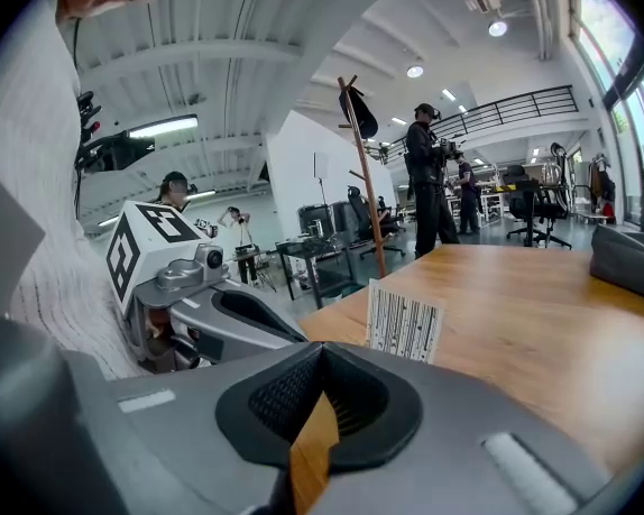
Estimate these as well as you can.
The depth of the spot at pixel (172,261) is 11.2 cm.
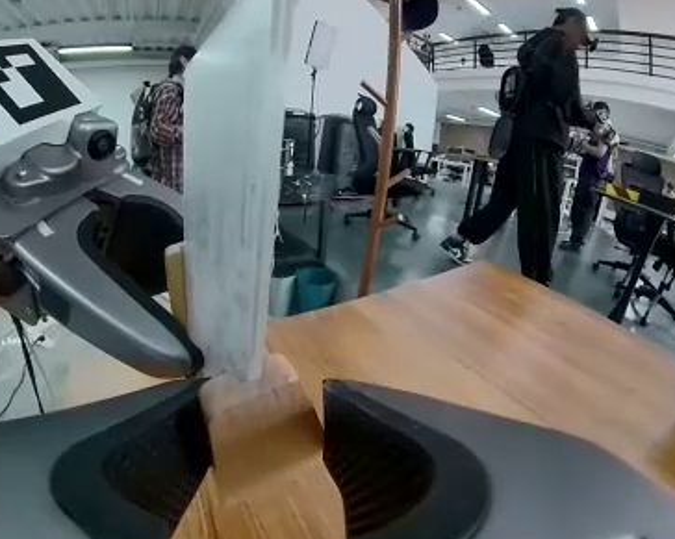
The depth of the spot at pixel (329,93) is 299.7 cm.
